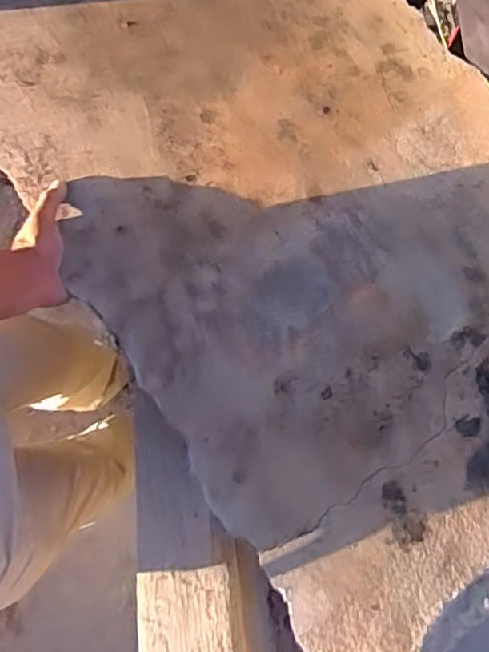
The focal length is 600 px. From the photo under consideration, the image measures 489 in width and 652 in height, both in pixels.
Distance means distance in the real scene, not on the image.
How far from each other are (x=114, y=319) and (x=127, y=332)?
2.3 centimetres

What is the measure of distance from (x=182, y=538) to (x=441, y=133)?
0.615 m

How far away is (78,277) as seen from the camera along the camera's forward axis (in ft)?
2.521

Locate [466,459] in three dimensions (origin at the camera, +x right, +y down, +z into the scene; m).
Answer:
(0.257, 0.150, 0.679)

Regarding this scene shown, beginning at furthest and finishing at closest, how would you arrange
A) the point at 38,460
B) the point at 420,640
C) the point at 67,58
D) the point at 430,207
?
the point at 38,460, the point at 67,58, the point at 430,207, the point at 420,640

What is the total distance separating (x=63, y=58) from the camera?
0.840 meters

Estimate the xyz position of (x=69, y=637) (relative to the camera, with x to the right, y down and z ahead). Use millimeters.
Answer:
(-396, 728, 1668)

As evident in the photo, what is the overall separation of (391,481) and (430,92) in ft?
1.684

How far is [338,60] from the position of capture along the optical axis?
31.11 inches

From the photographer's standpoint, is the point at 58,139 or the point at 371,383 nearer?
the point at 371,383

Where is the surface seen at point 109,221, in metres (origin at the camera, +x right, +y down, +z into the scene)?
(-0.162, -0.135, 0.774)

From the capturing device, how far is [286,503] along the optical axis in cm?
69.2

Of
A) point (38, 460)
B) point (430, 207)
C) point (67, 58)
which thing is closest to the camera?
point (430, 207)

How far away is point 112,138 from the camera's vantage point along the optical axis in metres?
0.799

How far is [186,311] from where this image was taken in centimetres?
74.8

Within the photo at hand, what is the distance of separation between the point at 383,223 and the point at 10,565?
1.934 ft

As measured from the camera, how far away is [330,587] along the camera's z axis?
67.4 centimetres

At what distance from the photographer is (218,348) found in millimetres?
737

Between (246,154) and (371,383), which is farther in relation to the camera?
(246,154)

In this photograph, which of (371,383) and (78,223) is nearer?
(371,383)

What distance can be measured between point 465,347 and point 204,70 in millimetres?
522

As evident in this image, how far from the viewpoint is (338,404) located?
2.310ft

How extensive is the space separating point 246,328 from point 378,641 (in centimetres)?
36.0
